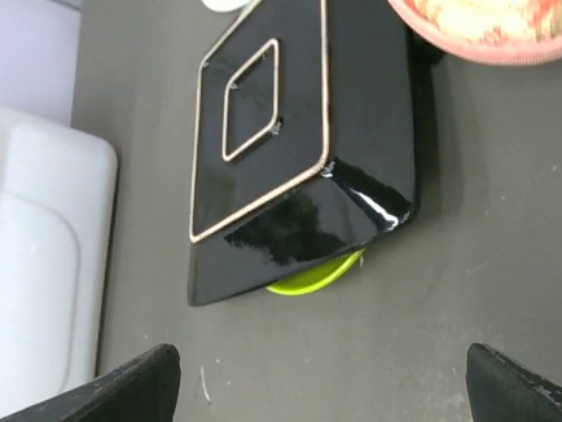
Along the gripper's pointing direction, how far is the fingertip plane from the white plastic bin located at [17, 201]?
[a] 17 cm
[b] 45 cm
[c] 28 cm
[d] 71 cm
c
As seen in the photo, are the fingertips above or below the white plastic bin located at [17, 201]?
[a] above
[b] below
b
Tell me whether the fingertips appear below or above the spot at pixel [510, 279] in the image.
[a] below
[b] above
a
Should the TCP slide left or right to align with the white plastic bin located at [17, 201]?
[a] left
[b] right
a
